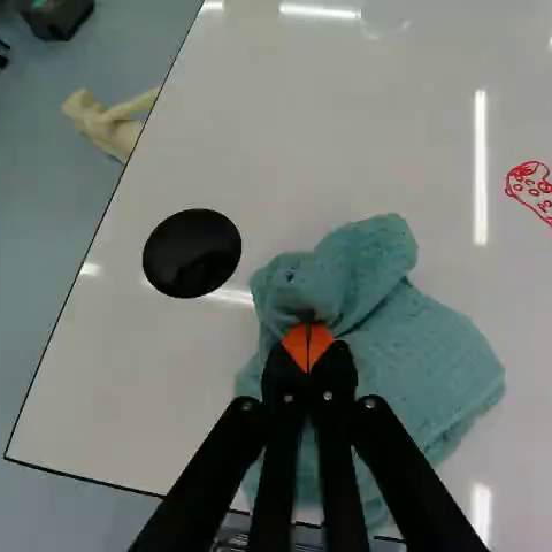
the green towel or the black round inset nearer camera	green towel
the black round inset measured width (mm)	89
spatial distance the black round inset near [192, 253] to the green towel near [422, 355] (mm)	207
